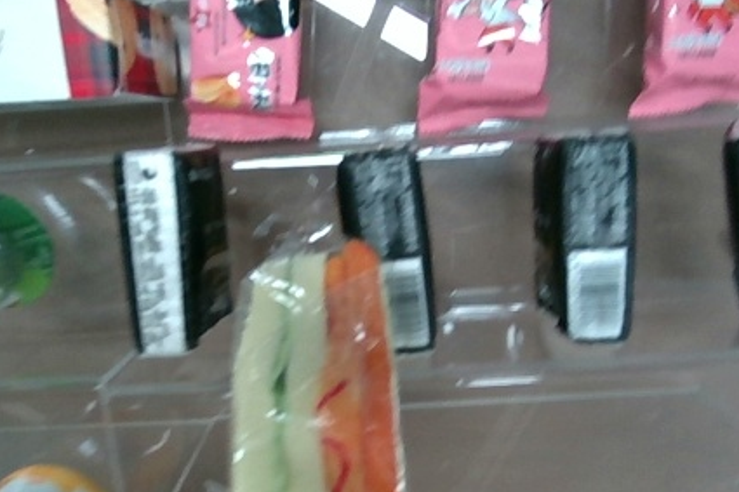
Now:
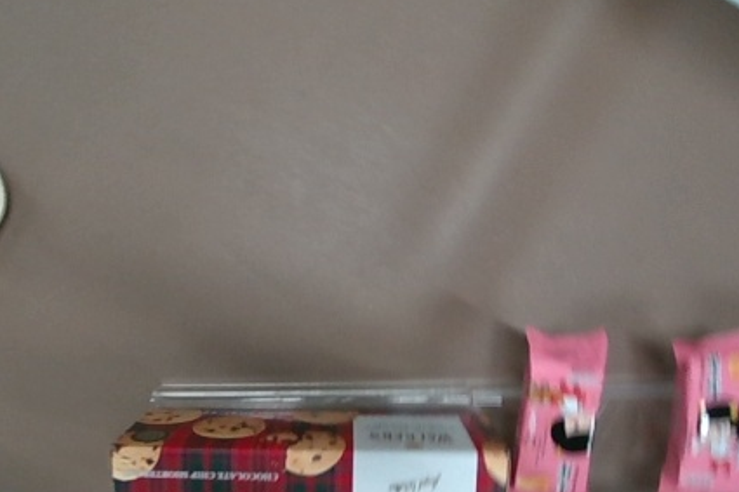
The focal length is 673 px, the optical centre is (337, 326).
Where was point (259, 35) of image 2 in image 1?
out of view
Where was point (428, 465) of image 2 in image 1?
out of view
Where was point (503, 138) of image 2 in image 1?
out of view
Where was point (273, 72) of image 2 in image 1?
out of view
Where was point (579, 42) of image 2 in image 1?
out of view
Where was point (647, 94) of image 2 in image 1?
out of view
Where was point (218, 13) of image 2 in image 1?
out of view
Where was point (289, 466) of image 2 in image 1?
out of view
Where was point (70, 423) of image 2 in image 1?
out of view
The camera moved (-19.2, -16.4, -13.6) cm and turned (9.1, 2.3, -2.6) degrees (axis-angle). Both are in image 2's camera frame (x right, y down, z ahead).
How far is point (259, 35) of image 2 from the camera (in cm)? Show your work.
Match in image 1: out of view, so can't triangulate
Estimated depth: about 48.4 cm
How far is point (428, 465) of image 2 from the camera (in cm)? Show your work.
Match in image 1: out of view, so can't triangulate
Estimated depth: about 39.6 cm
